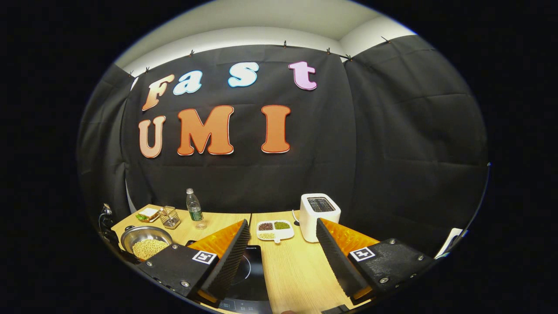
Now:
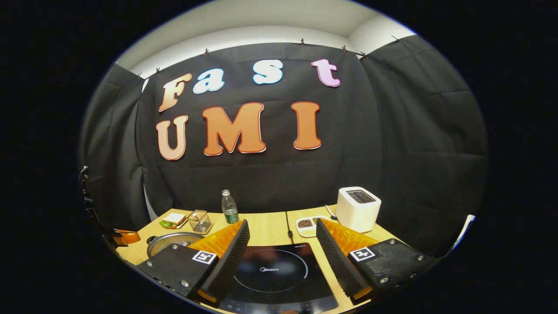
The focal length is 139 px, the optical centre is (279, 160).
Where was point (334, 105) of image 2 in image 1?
[307, 108]
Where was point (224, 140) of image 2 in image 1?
[195, 141]
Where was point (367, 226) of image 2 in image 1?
hidden
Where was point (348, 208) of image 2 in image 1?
[306, 216]
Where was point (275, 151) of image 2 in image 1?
[243, 154]
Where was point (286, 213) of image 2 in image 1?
[251, 215]
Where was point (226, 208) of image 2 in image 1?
[190, 205]
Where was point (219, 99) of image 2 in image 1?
[194, 101]
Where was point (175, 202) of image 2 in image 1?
[153, 198]
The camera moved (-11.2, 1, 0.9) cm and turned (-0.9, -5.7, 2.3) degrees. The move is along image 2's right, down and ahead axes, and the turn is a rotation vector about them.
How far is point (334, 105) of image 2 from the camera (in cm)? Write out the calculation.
Same point in image 1: (307, 108)
Lens distortion: too large to triangulate
Depth ≈ 77.6 cm
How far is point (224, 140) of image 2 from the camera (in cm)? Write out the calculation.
Same point in image 1: (195, 141)
Lens distortion: too large to triangulate
Depth ≈ 75.1 cm
